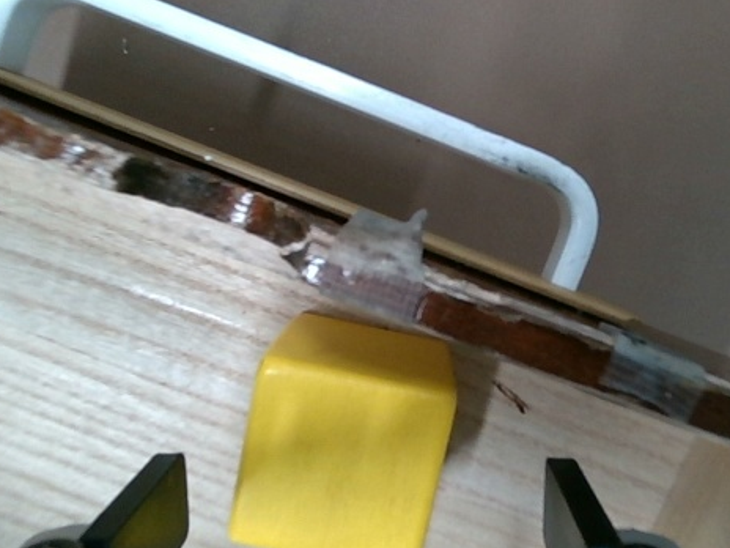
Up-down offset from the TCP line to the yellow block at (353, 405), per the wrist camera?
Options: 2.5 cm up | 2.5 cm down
2.5 cm up
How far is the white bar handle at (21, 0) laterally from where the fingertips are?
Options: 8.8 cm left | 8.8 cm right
8.8 cm left
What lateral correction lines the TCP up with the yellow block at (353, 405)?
0.3 cm left.
